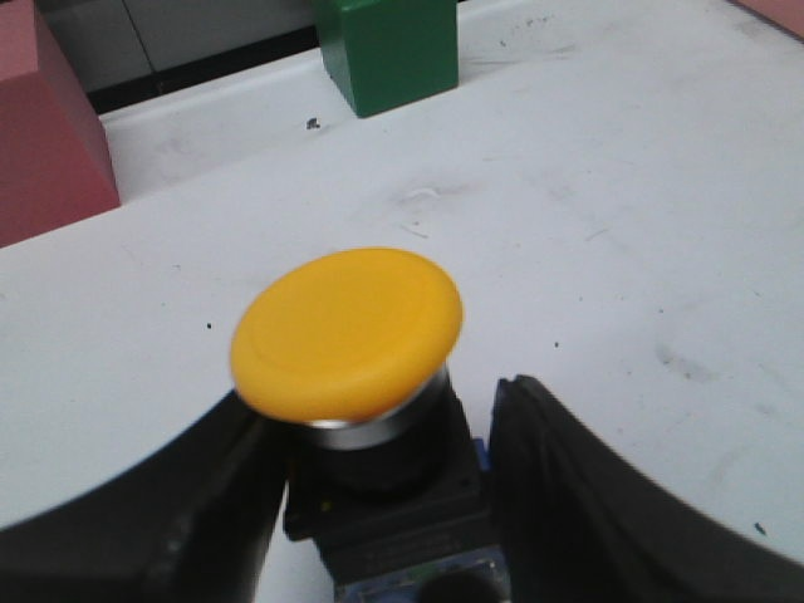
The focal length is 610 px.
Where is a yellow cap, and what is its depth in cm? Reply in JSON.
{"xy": [342, 339], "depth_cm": 9.6}
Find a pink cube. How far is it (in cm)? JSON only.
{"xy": [57, 179], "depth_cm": 22.6}
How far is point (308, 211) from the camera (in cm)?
23.4
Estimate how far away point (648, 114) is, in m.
0.255
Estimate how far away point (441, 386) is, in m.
0.104
